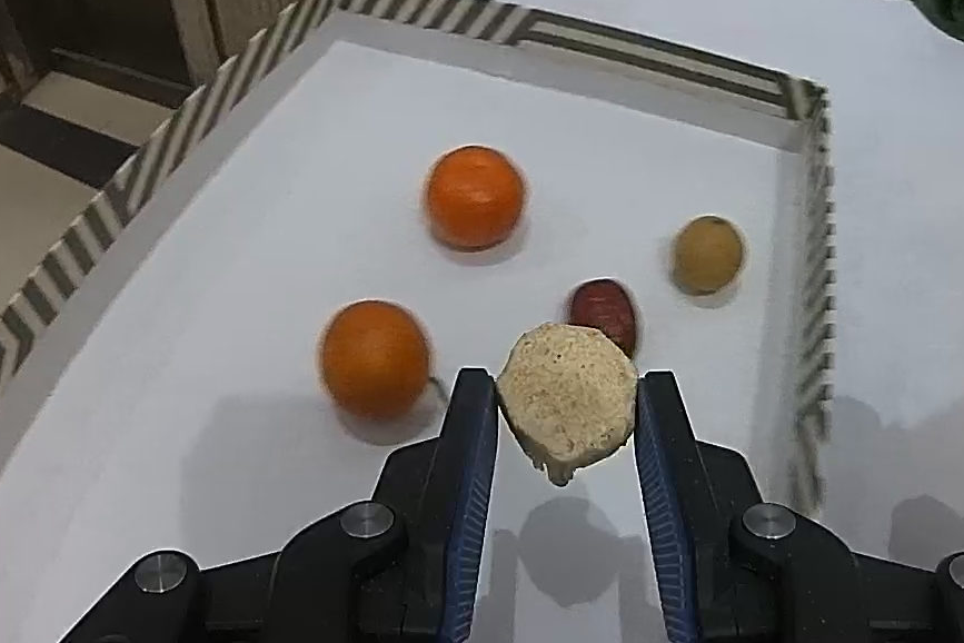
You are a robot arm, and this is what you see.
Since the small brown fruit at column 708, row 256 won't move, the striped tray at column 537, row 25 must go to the right in the image to meet it.
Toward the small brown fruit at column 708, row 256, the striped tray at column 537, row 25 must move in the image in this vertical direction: down.
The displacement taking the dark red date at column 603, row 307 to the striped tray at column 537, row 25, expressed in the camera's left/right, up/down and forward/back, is 0.02 m to the left, 0.11 m up and 0.08 m forward.
